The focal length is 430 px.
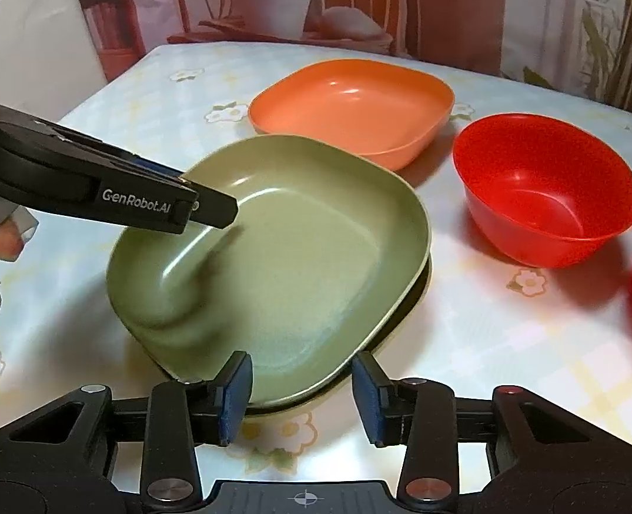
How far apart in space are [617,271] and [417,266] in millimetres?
157

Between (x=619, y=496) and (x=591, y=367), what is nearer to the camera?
(x=619, y=496)

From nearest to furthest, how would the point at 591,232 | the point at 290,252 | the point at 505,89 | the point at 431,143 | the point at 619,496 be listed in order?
1. the point at 619,496
2. the point at 290,252
3. the point at 591,232
4. the point at 431,143
5. the point at 505,89

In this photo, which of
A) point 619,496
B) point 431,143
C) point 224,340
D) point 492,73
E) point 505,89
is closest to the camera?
point 619,496

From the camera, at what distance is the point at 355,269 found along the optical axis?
0.20 metres

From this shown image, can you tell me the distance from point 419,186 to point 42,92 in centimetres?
105.2

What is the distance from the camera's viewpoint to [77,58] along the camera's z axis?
0.93m

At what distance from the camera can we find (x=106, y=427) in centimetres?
7.7

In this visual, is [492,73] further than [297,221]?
Yes

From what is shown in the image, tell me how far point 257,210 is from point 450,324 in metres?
0.12

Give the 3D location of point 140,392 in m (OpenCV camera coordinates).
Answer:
(-0.092, 0.072, 0.212)

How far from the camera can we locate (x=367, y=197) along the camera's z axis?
0.21m

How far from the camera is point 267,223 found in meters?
0.21

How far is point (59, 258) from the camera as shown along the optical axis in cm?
29.1

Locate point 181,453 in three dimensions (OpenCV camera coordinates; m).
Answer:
(-0.022, 0.033, 0.066)

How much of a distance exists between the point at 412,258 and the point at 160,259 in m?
0.12

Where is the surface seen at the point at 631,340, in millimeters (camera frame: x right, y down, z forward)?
(177, 47, 197)

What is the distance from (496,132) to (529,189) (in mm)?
46

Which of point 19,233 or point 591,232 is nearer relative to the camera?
point 19,233

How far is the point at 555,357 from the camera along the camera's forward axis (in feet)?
0.66

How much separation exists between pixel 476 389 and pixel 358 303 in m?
0.07

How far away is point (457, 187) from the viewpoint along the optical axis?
0.29 metres

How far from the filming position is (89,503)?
49 mm
